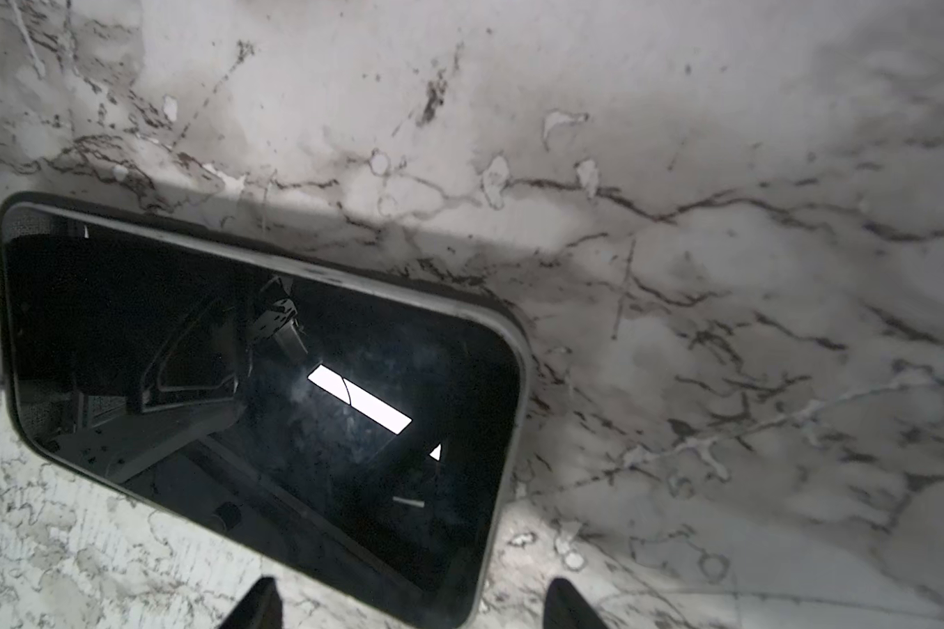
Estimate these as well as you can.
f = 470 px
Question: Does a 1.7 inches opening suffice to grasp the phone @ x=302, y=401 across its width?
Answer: No

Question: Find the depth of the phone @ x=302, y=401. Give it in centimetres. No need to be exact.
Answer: 11 centimetres

